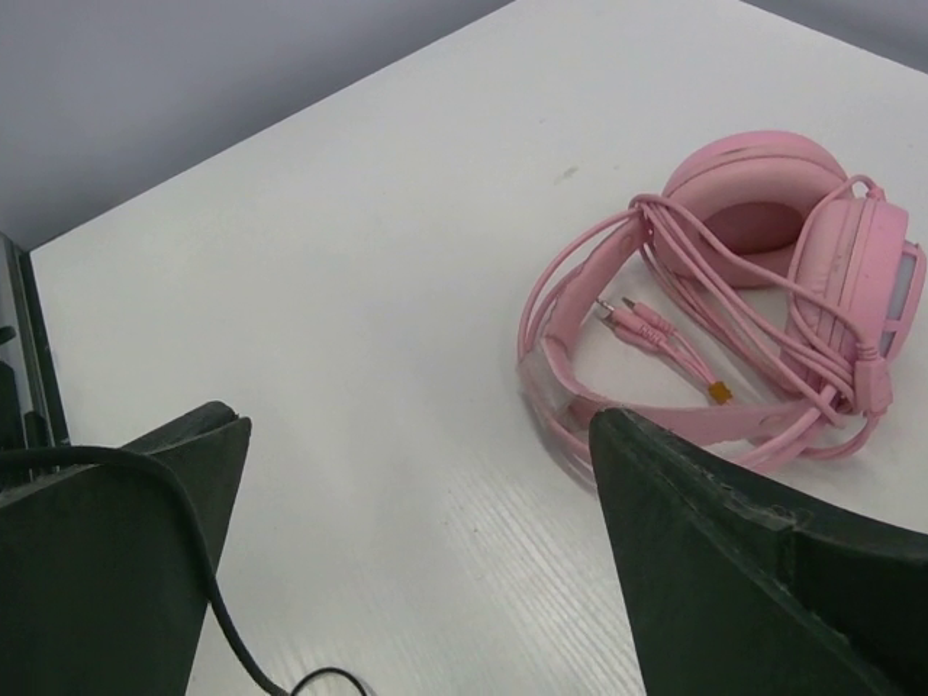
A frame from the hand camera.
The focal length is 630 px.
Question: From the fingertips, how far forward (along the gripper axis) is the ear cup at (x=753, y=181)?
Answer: approximately 0.198 meters

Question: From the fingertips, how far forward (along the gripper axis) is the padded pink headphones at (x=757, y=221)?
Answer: approximately 0.199 meters

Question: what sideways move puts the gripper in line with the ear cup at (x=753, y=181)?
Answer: right by 0.176 meters

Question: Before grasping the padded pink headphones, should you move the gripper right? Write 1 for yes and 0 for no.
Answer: 1

